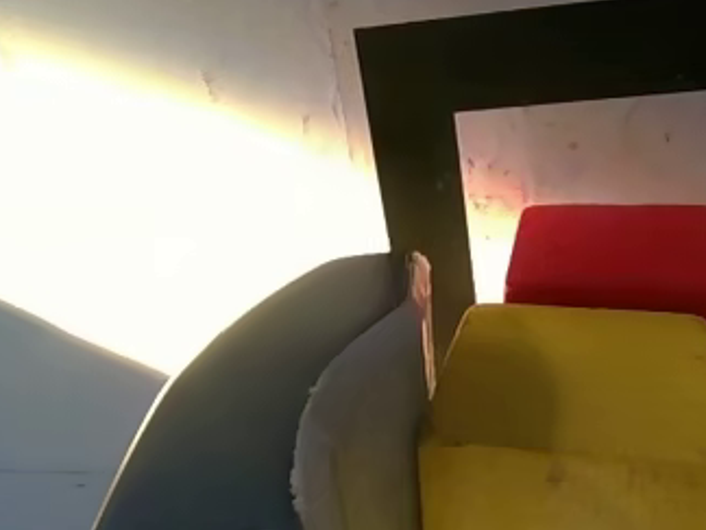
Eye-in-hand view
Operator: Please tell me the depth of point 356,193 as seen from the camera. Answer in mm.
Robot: ~188 millimetres
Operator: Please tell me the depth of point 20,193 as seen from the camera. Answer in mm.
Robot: ~210 millimetres
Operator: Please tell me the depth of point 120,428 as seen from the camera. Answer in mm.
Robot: ~234 millimetres
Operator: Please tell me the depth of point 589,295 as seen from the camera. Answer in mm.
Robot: ~139 millimetres
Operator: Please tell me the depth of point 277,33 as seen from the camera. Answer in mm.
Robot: ~178 millimetres
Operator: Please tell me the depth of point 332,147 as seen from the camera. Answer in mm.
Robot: ~185 millimetres
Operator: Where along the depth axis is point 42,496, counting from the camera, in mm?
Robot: ~254 millimetres
